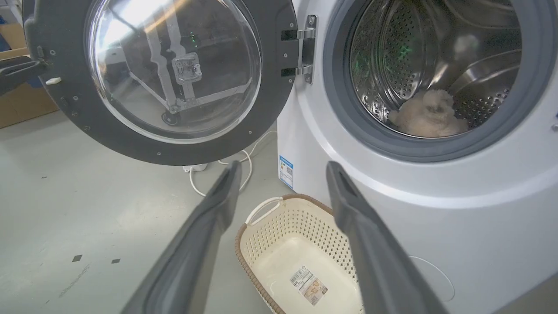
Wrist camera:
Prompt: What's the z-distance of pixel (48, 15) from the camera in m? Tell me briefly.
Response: Along the camera's viewing axis, pixel (48, 15) is 0.287 m out.

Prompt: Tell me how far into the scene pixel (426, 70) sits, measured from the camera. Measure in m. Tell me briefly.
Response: The camera sees pixel (426, 70) at a depth of 0.631 m.

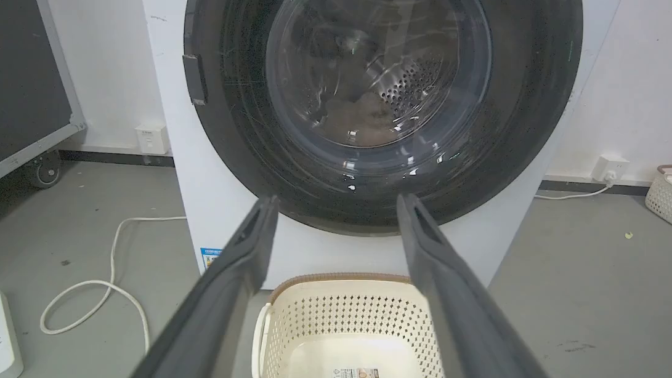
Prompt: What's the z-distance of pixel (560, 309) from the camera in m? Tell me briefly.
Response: Along the camera's viewing axis, pixel (560, 309) is 0.683 m out.

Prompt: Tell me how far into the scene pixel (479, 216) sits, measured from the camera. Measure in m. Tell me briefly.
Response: The camera sees pixel (479, 216) at a depth of 0.531 m.

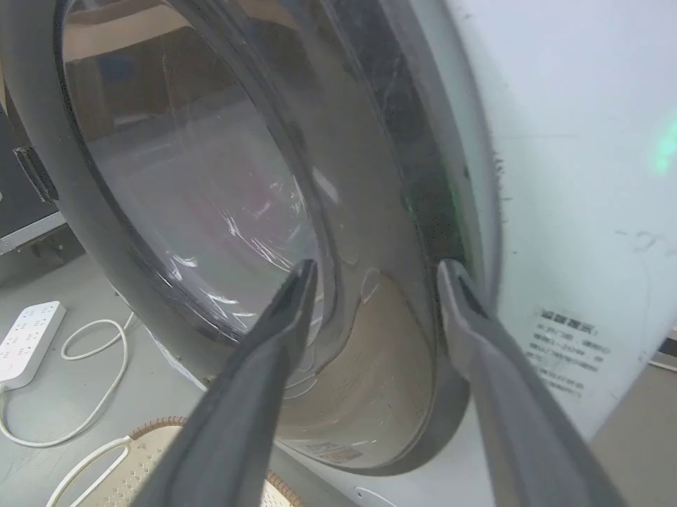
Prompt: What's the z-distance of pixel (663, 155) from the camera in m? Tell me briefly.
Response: Along the camera's viewing axis, pixel (663, 155) is 0.088 m out.

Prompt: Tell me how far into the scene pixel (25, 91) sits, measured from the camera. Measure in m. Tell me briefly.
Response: The camera sees pixel (25, 91) at a depth of 0.318 m.

